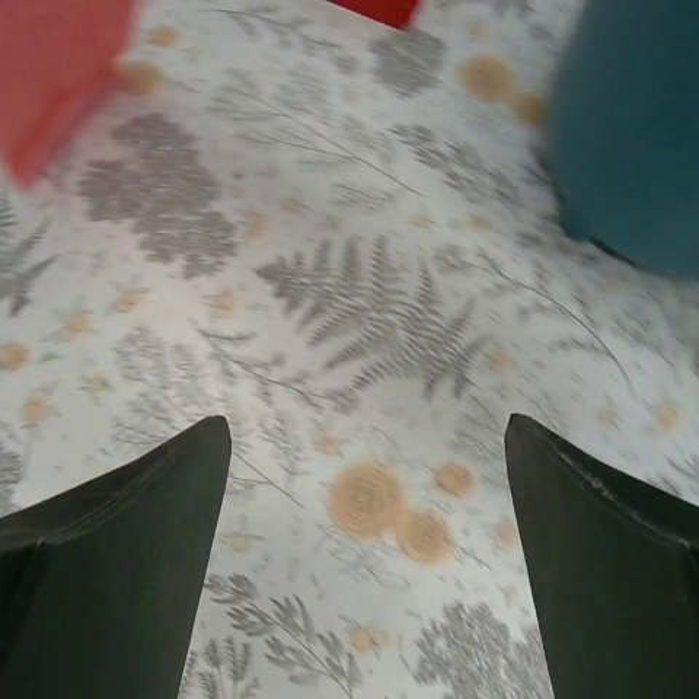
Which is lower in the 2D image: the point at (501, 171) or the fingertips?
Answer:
the fingertips
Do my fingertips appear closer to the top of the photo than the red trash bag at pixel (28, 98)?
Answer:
no
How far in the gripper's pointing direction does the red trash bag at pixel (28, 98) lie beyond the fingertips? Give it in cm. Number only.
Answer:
25.2
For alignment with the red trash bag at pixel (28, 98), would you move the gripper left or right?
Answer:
left
